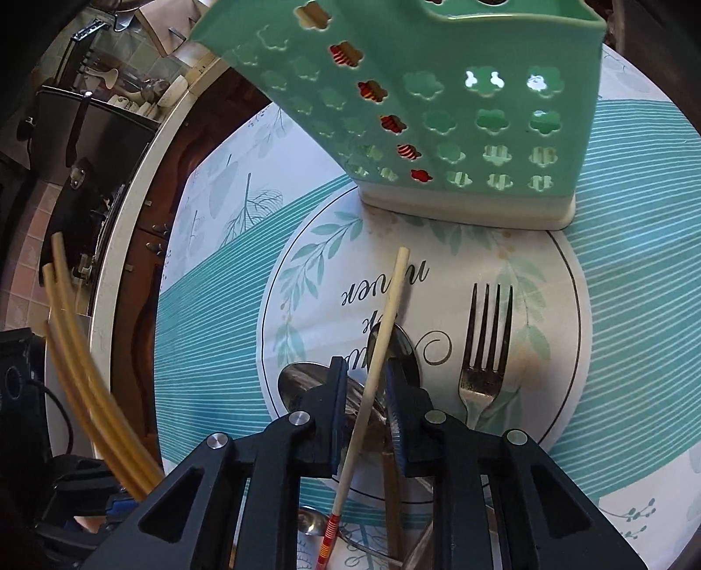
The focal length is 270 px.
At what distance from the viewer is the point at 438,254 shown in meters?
0.148

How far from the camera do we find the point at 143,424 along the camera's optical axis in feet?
1.054

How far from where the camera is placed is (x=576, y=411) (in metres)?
0.097

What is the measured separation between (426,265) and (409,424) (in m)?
0.094

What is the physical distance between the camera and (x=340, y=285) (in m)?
0.178

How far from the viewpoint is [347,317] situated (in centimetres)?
17.1

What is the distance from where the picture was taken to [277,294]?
8.17 inches

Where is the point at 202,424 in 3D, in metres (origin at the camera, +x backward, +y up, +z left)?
(-0.235, -0.129, 0.166)

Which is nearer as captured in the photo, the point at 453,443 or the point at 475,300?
the point at 453,443

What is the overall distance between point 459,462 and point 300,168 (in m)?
0.249

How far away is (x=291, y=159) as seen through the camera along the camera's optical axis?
0.781 ft

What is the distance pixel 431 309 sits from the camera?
0.145 meters

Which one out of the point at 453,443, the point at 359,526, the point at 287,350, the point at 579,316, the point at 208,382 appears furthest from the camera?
the point at 208,382

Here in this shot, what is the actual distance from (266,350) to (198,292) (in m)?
0.150

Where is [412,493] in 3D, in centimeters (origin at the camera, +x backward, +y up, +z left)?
(-12.5, -10.7, -3.1)

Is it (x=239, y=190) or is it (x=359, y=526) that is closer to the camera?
(x=359, y=526)

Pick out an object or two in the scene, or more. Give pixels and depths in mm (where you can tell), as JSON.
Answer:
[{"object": "spoon", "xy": [306, 381]}, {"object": "pale chopstick", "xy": [381, 346], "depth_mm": 137}]

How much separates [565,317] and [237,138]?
0.448m
